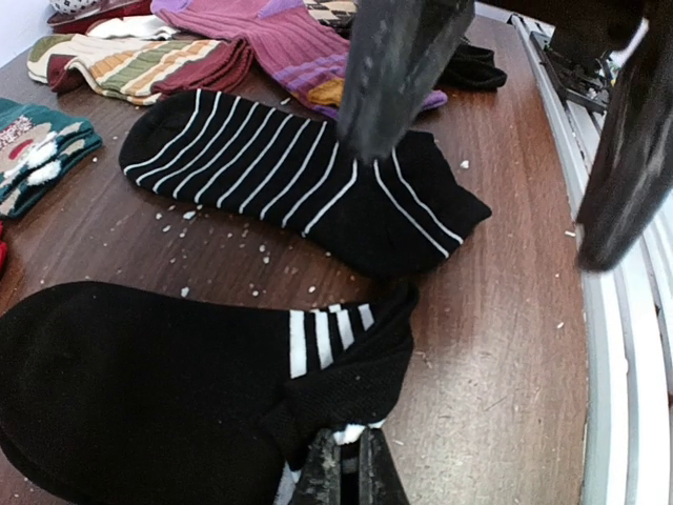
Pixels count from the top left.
[INFO] shift to point the fingers at the black sock at x=138, y=390: Left 0.07 m, up 0.01 m.
[INFO] gripper-frame vertical shift to the striped sock at x=285, y=174: Up 0.06 m.
[INFO] forward gap from the jaw tips along the tool axis to the striped sock at x=285, y=174: 0.10 m.
[INFO] left/right shift for the striped sock at x=285, y=174: Left 0.03 m.
